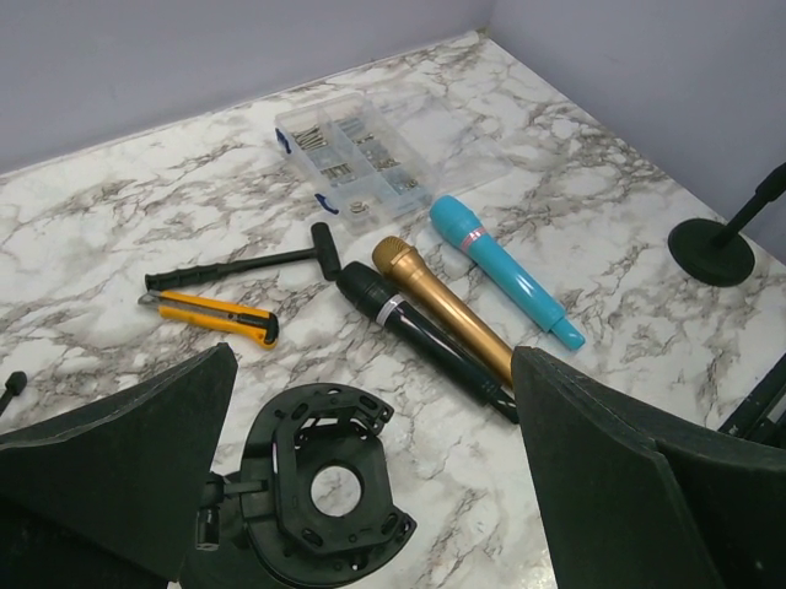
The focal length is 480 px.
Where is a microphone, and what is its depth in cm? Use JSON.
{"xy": [455, 220], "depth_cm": 57.0}
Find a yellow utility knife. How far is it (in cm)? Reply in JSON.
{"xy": [258, 324], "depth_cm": 48.0}
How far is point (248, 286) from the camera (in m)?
0.524
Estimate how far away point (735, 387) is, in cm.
54.4
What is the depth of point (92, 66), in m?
0.544
